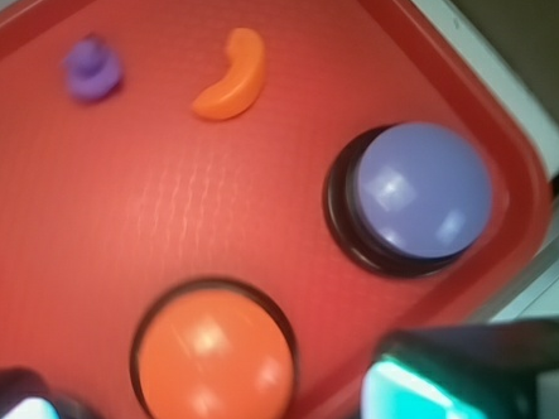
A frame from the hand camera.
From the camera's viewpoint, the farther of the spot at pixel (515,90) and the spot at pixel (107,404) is the spot at pixel (515,90).
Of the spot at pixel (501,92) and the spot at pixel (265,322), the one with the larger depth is the spot at pixel (501,92).
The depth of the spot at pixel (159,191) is 0.242 meters.
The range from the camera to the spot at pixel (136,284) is 0.228 meters.
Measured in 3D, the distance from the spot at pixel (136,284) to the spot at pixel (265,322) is 0.081 meters.
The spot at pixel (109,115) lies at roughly 0.248 meters from the camera.
